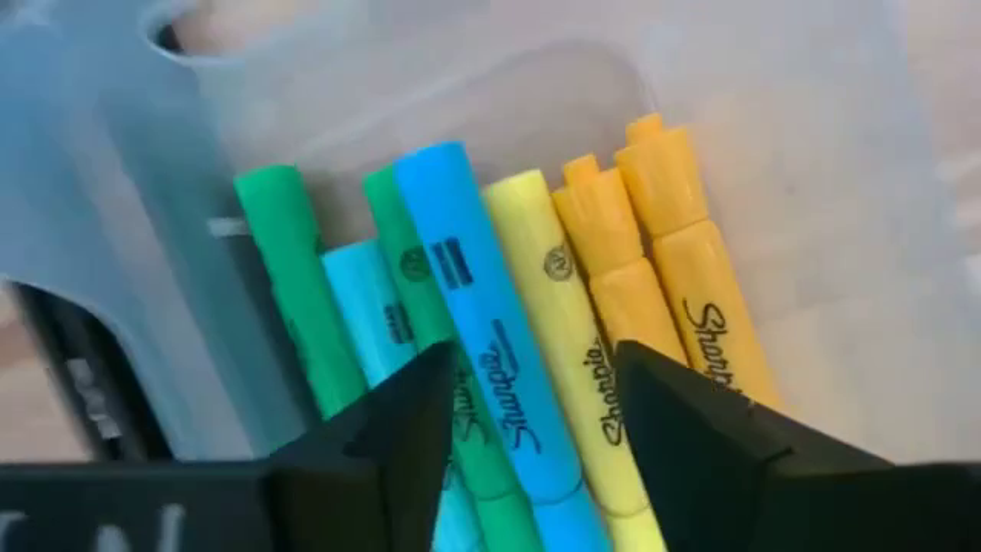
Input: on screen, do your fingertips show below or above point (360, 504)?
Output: above
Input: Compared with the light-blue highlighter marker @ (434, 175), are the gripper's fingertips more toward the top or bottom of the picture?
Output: bottom
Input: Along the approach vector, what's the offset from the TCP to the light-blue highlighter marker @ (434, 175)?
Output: 1.7 centimetres
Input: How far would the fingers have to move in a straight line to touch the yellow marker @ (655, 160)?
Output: 5.8 centimetres
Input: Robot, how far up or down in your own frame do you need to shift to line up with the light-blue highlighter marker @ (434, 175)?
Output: 3.9 centimetres up
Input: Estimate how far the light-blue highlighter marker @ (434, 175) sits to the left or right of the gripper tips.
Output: 2.4 centimetres to the left
